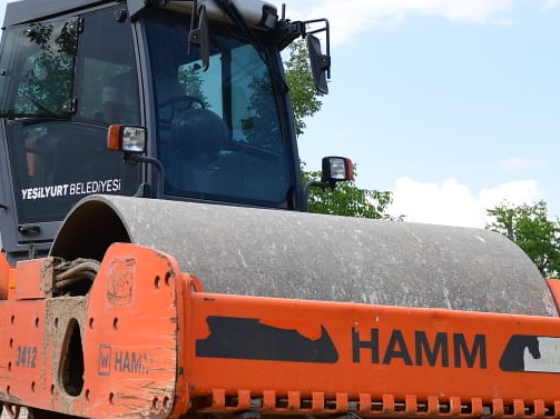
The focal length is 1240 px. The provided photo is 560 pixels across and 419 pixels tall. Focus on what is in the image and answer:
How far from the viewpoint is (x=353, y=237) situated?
5.73 metres

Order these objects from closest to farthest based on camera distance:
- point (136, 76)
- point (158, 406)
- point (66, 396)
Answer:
point (158, 406) < point (66, 396) < point (136, 76)

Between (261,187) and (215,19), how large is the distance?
102cm

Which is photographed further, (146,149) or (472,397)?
(146,149)

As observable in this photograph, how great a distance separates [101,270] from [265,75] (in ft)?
7.84

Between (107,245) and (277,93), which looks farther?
(277,93)

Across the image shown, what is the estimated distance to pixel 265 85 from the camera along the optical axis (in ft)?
24.3

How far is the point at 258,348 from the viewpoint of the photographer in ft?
16.0

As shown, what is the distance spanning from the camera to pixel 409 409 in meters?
5.09

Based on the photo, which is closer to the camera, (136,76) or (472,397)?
(472,397)

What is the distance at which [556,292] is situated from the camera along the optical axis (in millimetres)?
5984

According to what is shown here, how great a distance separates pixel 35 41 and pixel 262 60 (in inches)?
58.4

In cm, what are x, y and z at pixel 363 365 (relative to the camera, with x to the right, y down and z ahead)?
(33, 62, 503)

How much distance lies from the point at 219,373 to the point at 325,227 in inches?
46.3

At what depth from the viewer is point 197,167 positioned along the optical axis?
22.5 ft

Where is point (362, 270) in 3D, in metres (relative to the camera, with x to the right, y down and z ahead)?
(0.36, 0.27, 5.56)

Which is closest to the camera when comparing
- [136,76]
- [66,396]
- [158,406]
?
[158,406]

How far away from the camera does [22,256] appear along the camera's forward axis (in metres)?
7.56

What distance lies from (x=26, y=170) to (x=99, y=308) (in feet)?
8.10

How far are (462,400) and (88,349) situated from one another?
1628 mm

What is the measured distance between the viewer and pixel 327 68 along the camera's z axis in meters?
7.29

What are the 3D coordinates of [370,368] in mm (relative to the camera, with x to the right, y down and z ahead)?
(356, 636, 5042)

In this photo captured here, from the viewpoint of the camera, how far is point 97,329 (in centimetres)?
542
